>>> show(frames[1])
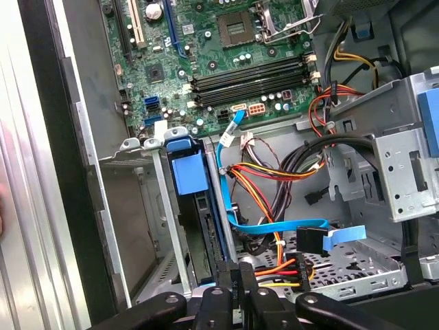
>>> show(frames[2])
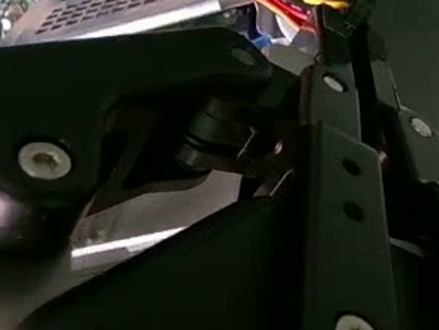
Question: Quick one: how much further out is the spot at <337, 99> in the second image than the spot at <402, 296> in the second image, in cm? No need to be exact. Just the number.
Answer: 4

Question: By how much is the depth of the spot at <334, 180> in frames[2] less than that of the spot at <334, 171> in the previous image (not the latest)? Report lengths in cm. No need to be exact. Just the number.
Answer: 20

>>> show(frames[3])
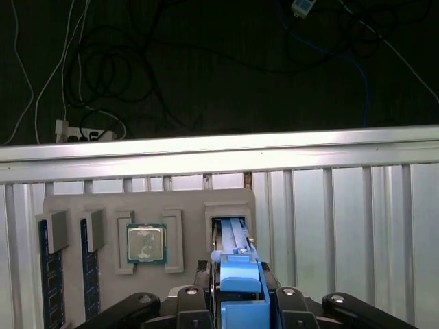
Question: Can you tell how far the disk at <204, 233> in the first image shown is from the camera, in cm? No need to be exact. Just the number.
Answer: 20

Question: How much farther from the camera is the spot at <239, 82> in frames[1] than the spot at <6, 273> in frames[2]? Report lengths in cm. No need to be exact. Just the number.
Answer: 26

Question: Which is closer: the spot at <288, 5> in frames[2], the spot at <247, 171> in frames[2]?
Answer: spot at <247, 171> in frames[2]

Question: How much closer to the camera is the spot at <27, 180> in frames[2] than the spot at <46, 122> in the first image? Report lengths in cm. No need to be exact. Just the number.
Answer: 11

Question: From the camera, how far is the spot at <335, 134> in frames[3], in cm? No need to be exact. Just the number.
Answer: 27

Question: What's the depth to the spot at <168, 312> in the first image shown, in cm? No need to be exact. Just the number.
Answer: 10

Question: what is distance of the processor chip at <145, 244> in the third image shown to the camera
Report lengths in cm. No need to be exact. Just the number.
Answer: 25

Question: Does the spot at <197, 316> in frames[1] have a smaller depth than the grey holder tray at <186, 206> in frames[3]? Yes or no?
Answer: Yes.

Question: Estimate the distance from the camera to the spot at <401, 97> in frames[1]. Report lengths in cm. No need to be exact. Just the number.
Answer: 20

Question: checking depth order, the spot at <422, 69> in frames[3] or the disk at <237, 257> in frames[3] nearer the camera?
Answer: disk at <237, 257> in frames[3]

